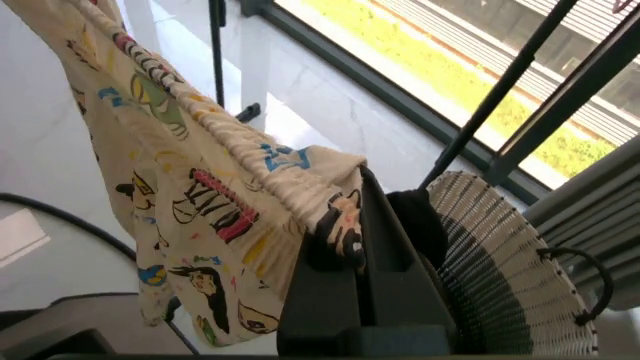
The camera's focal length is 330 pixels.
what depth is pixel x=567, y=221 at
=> Roughly 98.3 cm.
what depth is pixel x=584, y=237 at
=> Roughly 96.3 cm.
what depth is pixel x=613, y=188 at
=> Roughly 87.8 cm.
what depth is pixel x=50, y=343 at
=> Roughly 57.6 cm.
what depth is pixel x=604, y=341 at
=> Roughly 99.0 cm.
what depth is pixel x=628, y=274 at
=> Roughly 95.0 cm.
